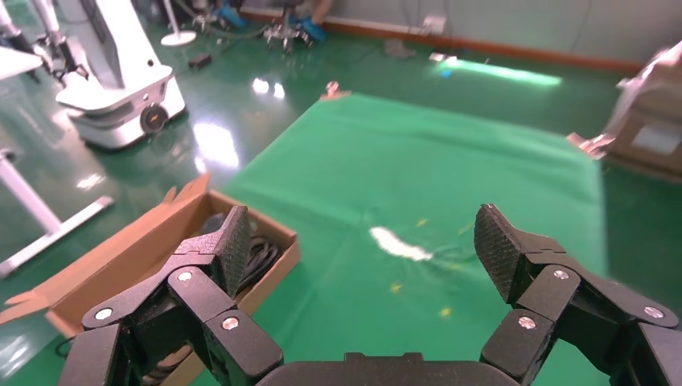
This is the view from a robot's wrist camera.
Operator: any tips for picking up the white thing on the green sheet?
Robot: Approach slowly from above and close the fingers gently across its narrow side.
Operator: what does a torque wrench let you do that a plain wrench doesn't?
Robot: It lets you tighten a fastener to a specific torque.
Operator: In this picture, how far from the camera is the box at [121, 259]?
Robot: 0.45 m.
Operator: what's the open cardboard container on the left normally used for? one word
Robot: Storage
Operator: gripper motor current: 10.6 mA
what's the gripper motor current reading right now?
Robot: The gripper motor current reads 10.6 mA.
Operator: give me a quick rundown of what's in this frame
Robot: An open black gripper is over a green sheet with a white strip-like item on it, with an open cardboard box of dark cables on the left and a shiny green floor behind.
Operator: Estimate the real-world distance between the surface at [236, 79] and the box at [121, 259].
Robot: 2.56 m.
